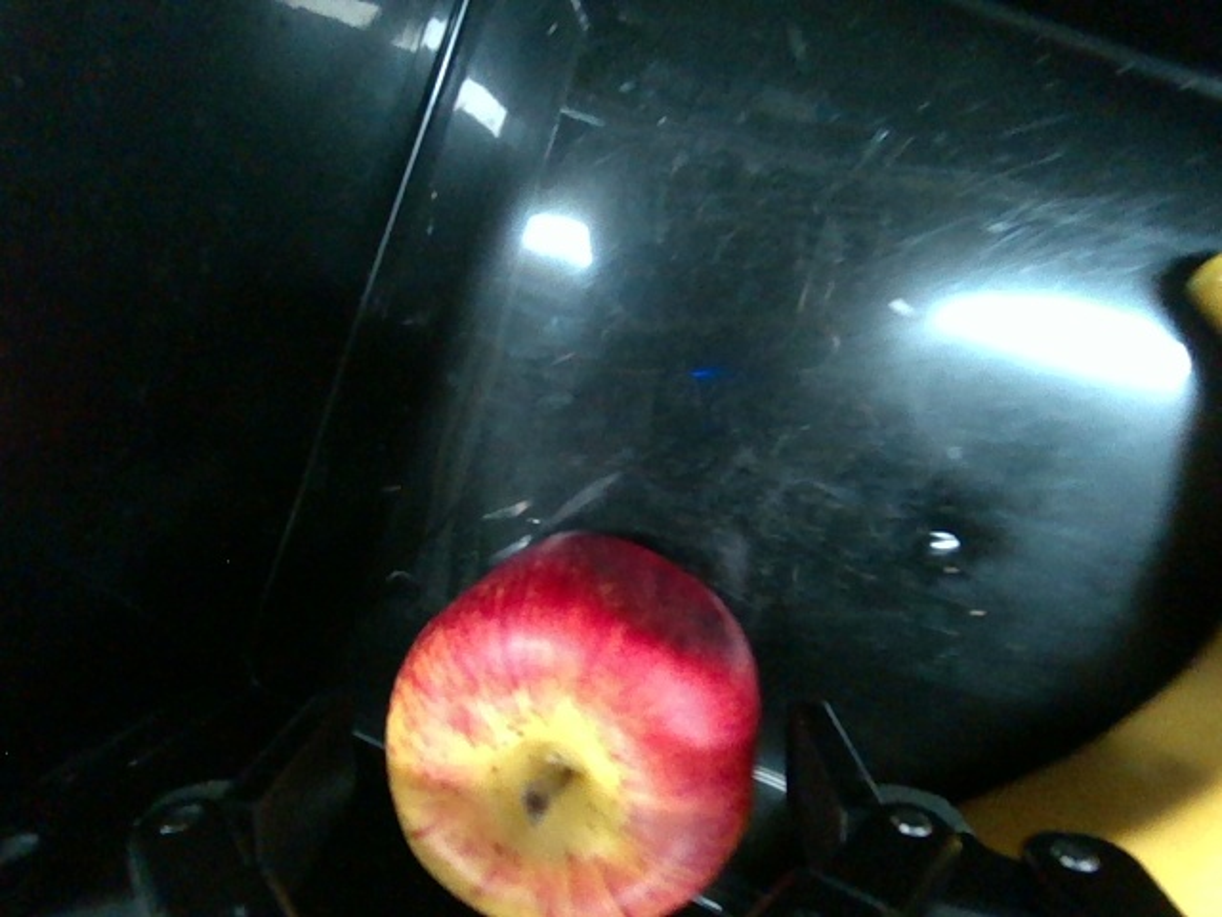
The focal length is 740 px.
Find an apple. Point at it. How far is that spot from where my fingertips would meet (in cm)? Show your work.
Where the fingertips would meet: pixel (570, 746), depth ≈ 16.4 cm
Apple: pixel (575, 715), depth ≈ 12.0 cm
Forward = object depth - fingertip depth = 12.0 - 16.4 = -4.4 cm
Right of the fingertips ≈ 0.4 cm
Down from the fingertips ≈ -2.2 cm
Total distance = √(forward² + right² + down²) = √((-4.4)² + 0.4² + (-2.2)²) = 4.9 cm
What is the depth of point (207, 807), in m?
0.11
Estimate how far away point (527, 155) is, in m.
0.17
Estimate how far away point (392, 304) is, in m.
0.18
